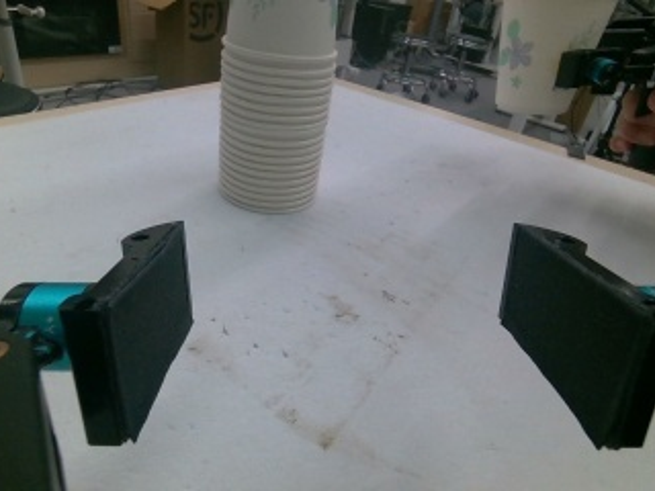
In the depth comparison of the surface at (510, 340) and the surface at (322, 440), the closer one is the surface at (322, 440).
Relative to the camera, the surface at (52, 107) sits at a depth of 2.053 meters.
The depth of the surface at (629, 461) is 0.184 meters.
Between the surface at (525, 238) and the surface at (213, 224), the one lying at greater depth is the surface at (213, 224).
The camera is separated from the surface at (391, 299) by 0.246 meters.
